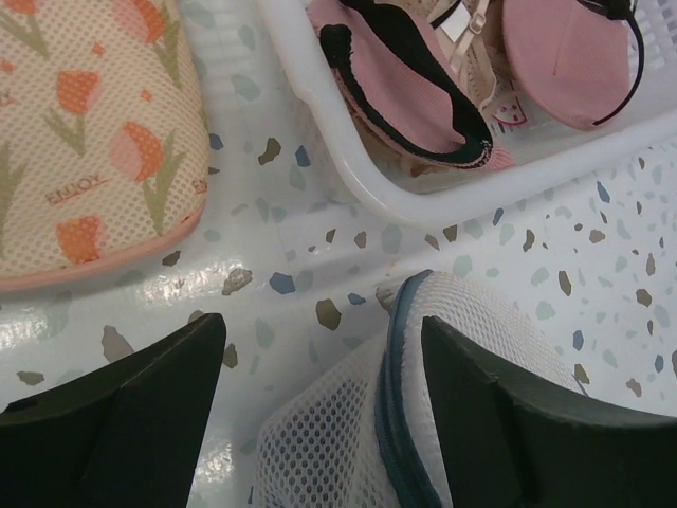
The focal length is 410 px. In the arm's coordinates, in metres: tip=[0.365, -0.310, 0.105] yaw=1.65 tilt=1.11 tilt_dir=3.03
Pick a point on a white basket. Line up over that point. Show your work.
White basket: pixel (386, 195)
Spot straight below the gripper: (269, 336)
Error right in the picture ~ 0.018 m
Error up in the picture ~ 0.046 m
Picture right, in the arm's axes = (cos(yaw), sin(yaw)) = (cos(1.65), sin(1.65)) = (-0.079, 0.997)
Picture up, in the arm's axes = (-sin(yaw), cos(yaw)) = (-0.997, -0.079)
Move = error right * picture right + error up * picture up = 0.018 * (-0.079, 0.997) + 0.046 * (-0.997, -0.079) = (-0.047, 0.014) m
New position = tip + move = (0.365, -0.310) + (-0.047, 0.014) = (0.318, -0.296) m
Distance to move = sqrt((-0.047)**2 + 0.014**2) = 0.049 m
Already lined up (within 0.02 m)? 0.049 >= 0.02, so no
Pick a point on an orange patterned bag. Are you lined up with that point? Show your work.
Orange patterned bag: pixel (104, 140)
Spot straight below the gripper: (269, 336)
Error right in the picture ~ -0.087 m
Error up in the picture ~ 0.082 m
Picture right, in the arm's axes = (cos(yaw), sin(yaw)) = (cos(1.65), sin(1.65)) = (-0.079, 0.997)
Picture up, in the arm's axes = (-sin(yaw), cos(yaw)) = (-0.997, -0.079)
Move = error right * picture right + error up * picture up = -0.087 * (-0.079, 0.997) + 0.082 * (-0.997, -0.079) = (-0.075, -0.093) m
New position = tip + move = (0.365, -0.310) + (-0.075, -0.093) = (0.290, -0.403) m
Distance to move = sqrt((-0.075)**2 + (-0.093)**2) = 0.119 m
Lined up (within 0.02 m)? 0.119 >= 0.02, so no
